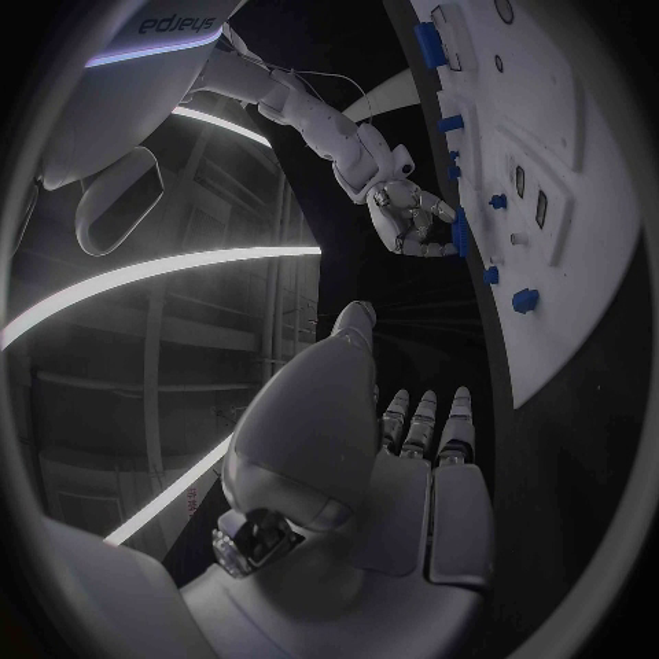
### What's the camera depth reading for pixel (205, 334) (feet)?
About 5.5 ft

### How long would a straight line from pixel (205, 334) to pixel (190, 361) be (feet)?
About 1.5 ft

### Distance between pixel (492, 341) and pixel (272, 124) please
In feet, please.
About 5.4 ft

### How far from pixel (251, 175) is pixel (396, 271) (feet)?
About 8.2 ft

